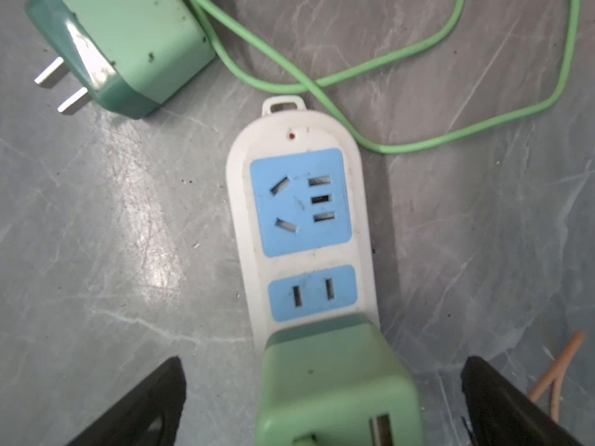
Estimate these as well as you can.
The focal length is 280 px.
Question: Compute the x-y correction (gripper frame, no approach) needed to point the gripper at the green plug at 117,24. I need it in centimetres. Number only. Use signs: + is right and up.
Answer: [-7.2, 9.8]

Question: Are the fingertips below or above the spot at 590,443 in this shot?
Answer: above

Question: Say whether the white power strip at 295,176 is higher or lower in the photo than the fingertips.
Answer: higher

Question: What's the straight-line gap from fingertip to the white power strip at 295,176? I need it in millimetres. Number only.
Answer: 65

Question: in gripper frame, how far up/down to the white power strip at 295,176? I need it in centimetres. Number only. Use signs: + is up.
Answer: 5.1

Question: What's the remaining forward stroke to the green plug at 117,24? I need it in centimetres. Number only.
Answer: 5.1

